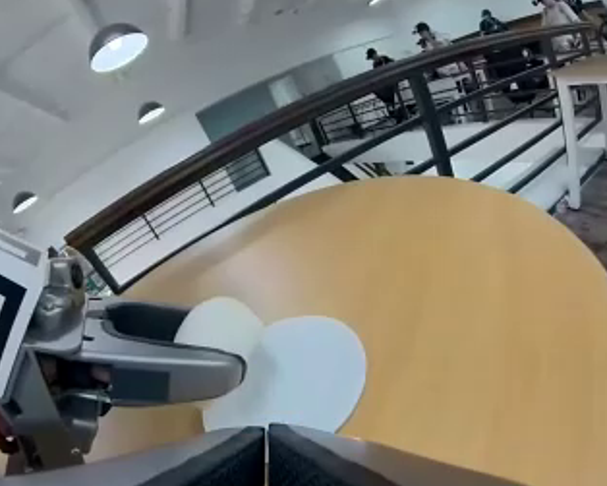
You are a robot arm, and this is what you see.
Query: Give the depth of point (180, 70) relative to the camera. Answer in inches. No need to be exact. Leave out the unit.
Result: 204
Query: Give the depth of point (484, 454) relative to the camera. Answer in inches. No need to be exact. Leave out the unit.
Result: 5
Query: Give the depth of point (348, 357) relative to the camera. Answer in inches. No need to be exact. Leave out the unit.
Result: 9
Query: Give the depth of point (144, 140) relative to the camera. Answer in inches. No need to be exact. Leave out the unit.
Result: 212
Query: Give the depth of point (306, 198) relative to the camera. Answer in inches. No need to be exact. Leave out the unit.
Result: 29
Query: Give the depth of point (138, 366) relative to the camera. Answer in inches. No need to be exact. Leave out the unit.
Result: 5
